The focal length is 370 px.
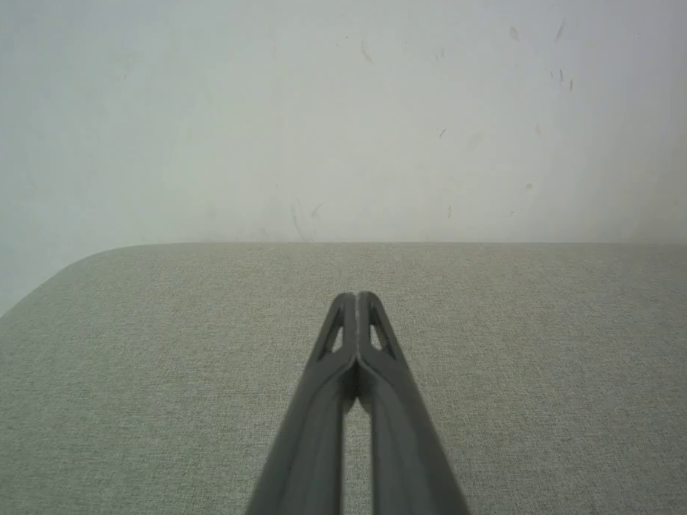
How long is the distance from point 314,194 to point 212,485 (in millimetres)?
446

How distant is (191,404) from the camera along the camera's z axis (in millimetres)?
262

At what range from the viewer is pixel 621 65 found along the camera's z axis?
0.476m

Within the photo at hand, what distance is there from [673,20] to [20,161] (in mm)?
978

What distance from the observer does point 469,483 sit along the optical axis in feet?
0.674

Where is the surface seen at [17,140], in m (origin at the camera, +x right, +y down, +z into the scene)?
(-0.494, -0.177, 0.564)

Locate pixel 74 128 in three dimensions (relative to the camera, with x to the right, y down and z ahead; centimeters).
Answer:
(-39.7, -19.2, 55.3)

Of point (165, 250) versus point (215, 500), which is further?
point (165, 250)

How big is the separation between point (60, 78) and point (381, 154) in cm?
46.4

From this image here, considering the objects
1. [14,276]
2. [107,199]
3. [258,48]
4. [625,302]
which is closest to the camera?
[625,302]

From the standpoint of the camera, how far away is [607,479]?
0.657 ft

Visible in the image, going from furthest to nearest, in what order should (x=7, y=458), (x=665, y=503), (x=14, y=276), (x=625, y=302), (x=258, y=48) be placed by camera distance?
(x=14, y=276) → (x=258, y=48) → (x=625, y=302) → (x=7, y=458) → (x=665, y=503)

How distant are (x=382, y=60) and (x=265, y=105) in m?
0.175

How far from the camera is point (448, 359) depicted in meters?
0.279

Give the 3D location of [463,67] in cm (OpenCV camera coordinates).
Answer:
(16.5, -26.3, 48.7)

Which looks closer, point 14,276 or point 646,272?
point 646,272

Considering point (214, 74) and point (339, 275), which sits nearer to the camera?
point (339, 275)

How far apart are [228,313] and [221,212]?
0.311 m

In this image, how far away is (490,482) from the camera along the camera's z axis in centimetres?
20.5

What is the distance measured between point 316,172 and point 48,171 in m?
0.420

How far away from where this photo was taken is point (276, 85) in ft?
1.676

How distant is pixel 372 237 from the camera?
631 millimetres

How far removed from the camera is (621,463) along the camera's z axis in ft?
0.675
